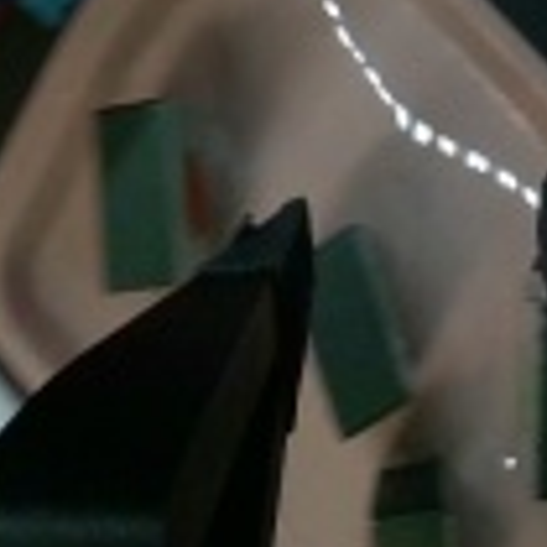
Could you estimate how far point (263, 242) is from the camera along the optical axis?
0.413 ft

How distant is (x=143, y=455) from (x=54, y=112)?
177 mm

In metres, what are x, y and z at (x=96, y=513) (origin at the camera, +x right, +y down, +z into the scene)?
(-0.015, 0.015, 0.076)

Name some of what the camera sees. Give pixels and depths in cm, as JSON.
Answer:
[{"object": "pink tray", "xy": [502, 174], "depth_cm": 23.3}]

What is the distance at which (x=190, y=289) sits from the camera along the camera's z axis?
11.1 centimetres

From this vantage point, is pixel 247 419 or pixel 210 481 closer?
pixel 210 481

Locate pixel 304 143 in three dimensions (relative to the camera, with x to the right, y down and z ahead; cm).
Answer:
(0.9, -2.9, 24.1)

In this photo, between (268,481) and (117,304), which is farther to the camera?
(117,304)

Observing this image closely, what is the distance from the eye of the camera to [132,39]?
0.243 metres

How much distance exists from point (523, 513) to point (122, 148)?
0.136m

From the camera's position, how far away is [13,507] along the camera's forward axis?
77mm

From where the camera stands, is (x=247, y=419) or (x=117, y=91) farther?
(x=117, y=91)

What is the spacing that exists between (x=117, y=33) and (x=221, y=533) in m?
0.153

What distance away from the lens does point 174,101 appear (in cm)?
21.1

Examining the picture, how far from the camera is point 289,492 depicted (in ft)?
0.804

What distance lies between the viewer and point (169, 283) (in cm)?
21.0

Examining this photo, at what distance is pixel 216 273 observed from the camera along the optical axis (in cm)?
11.5
